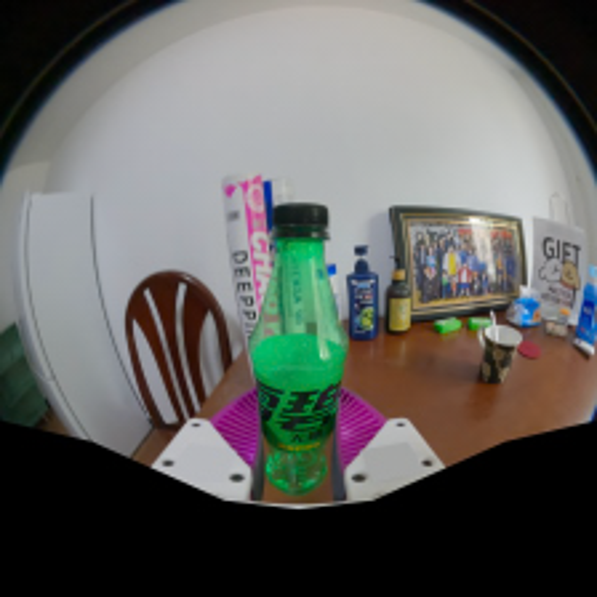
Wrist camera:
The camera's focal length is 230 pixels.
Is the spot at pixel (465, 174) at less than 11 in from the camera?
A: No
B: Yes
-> A
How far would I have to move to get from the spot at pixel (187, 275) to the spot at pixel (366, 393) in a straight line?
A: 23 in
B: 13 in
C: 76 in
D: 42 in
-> A
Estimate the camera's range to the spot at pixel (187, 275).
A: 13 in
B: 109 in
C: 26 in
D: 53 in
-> C
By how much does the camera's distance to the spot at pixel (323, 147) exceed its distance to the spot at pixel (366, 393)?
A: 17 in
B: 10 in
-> B
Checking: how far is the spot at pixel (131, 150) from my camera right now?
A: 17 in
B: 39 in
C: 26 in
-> C
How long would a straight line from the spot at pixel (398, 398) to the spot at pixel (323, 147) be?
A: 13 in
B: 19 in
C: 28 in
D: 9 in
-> C
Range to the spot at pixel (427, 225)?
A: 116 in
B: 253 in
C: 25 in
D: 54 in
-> C
